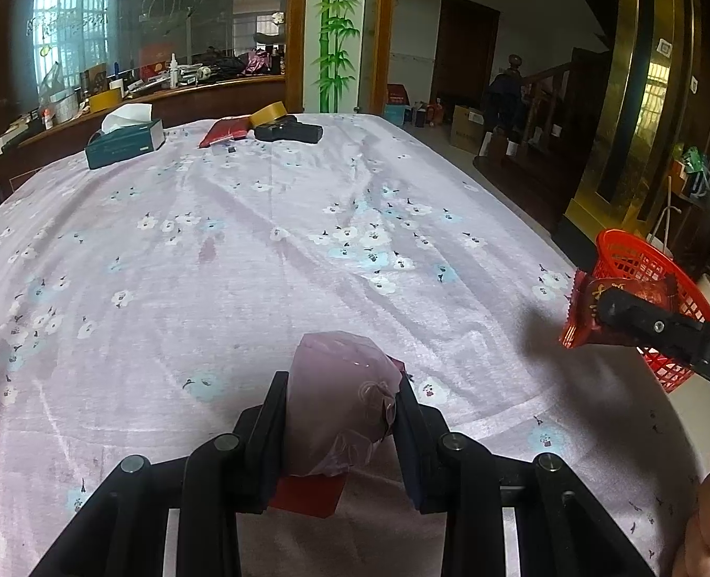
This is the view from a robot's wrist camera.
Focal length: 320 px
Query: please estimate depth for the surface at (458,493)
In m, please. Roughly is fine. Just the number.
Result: 0.06
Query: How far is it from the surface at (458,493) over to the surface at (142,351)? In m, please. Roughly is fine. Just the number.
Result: 0.19
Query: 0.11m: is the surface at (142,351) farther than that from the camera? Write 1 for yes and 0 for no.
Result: 1
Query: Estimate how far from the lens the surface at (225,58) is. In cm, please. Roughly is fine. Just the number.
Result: 70
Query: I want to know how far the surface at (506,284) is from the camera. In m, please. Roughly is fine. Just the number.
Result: 0.23
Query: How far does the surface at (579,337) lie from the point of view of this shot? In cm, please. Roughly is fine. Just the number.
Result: 15
